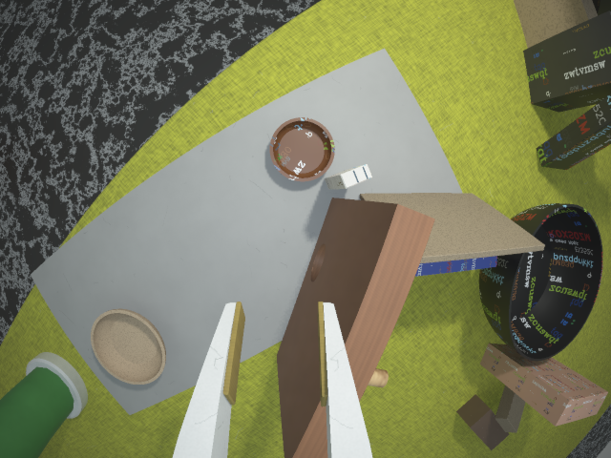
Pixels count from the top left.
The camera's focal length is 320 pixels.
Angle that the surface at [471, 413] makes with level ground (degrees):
90
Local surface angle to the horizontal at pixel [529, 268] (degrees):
0
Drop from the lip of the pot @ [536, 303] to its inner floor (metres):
0.075
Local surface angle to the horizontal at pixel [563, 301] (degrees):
75
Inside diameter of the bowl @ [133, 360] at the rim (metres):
0.079
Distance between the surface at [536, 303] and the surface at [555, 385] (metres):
0.137
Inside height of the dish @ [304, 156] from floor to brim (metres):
0.010
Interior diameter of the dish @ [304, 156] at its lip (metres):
0.052
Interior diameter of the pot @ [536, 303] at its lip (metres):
0.168
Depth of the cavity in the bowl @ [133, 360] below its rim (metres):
0.019
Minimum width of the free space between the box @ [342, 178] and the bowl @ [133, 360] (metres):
0.212
